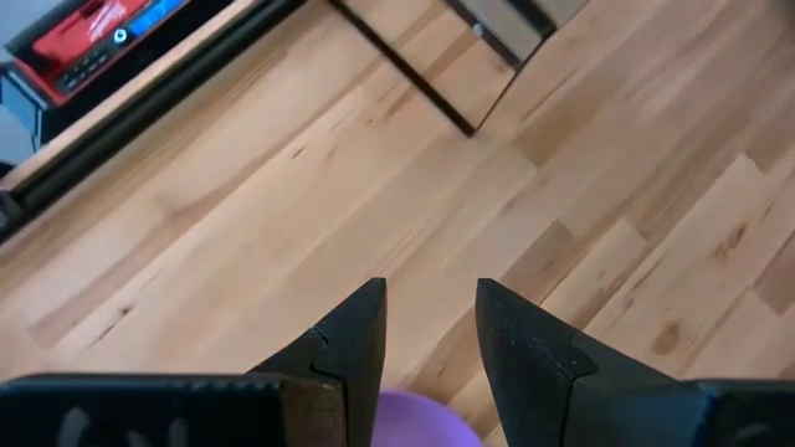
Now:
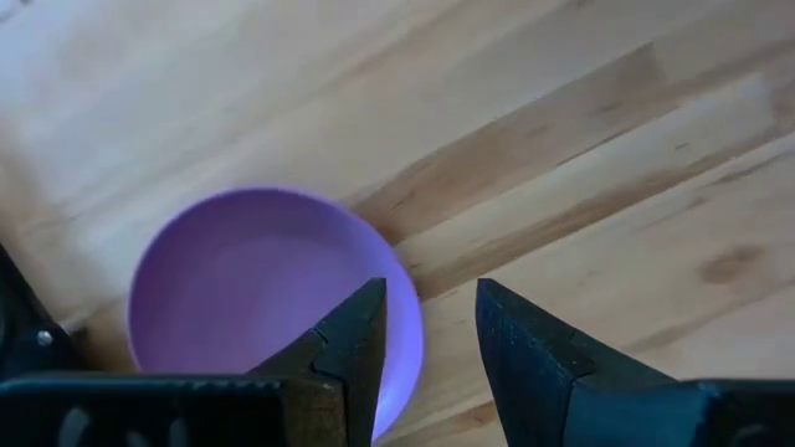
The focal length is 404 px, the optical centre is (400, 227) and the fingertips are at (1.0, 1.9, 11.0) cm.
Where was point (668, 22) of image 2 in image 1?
[562, 205]
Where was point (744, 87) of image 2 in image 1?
[620, 227]
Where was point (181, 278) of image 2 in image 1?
out of view
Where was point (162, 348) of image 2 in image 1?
out of view
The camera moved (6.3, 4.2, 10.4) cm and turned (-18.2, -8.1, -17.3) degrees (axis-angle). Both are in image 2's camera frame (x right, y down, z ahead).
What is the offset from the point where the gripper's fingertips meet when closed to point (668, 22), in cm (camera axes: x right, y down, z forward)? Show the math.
Same point in image 1: (562, 205)
Lens distortion: small
Without the rotation = (562, 205) rotated by (18.2, 8.1, 17.3) degrees = (663, 132)
Disparity in y = 132 - 22 = 110 px
Pixels from centre = 132 - 227 = -95 px
Depth = (focal length × move down - pixels from centre × move ahead) / disparity = (404 × 4.2 - (-95) × 10.4) / 110 = (1696.8 - (-988)) / 110 = 2684.8 / 110 = 24.4 cm
Right of the camera ≈ 16.4 cm
Down from the camera ≈ -12.5 cm
From the fingertips = (right, down, depth) - fingertips = (16.4, -12.5, 24.4) - (1.0, 1.9, 11.0) = (15.4, -14.4, 13.4) cm
Between the fingers? no
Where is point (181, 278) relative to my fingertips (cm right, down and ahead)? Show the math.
Same point in image 1: out of view, so can't triangulate
Estimated depth ≈ 26.7 cm
Right of the camera ≈ -14.6 cm
Down from the camera ≈ 3.5 cm
From the fingertips = (right, down, depth) - fingertips = (-14.6, 3.5, 26.7) - (1.0, 1.9, 11.0) = (-15.6, 1.6, 15.7) cm
Between the fingers? no
